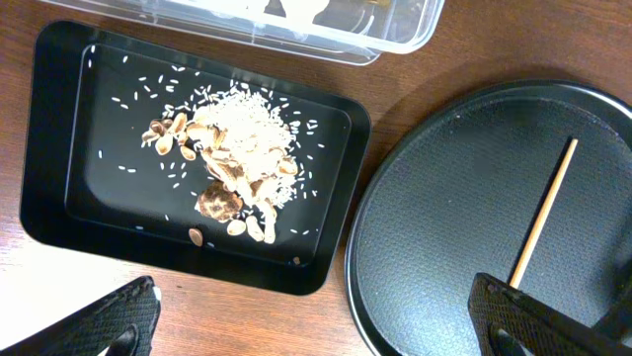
### How far to go forward till I'm level with the shallow black tray @ (59, 119)?
204 millimetres

### The shallow black tray @ (59, 119) is on the left or the right of the end effector?
left

